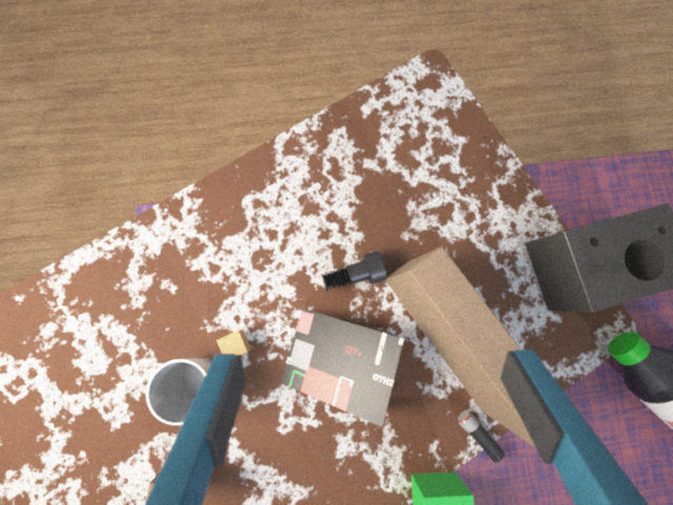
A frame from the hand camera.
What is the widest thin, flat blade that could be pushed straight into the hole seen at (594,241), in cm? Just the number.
0.8
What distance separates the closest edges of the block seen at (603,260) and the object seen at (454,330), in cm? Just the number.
8.7
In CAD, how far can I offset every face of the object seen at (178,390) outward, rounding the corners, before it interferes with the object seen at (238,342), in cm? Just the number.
1.2
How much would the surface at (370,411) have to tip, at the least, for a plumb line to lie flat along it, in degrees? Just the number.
60
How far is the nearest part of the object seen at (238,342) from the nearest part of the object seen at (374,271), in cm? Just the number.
9.0
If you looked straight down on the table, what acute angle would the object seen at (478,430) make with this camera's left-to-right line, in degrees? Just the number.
50
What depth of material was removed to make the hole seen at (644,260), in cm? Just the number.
3.3
